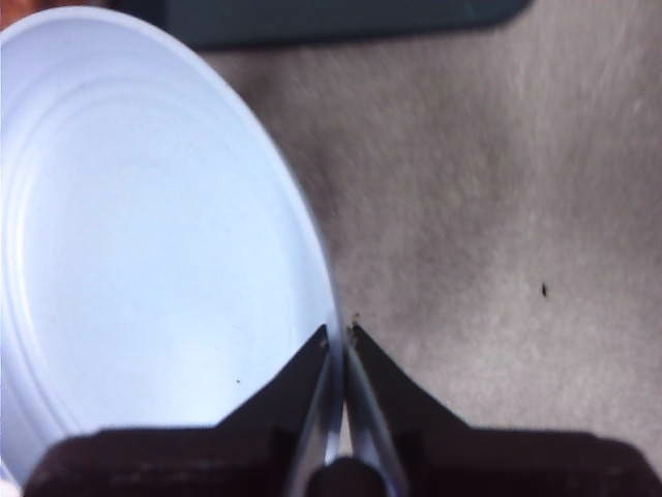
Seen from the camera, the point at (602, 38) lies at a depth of 20.9cm.
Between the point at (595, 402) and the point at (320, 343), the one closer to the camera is the point at (320, 343).
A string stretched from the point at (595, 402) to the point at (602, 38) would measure 16.0cm.
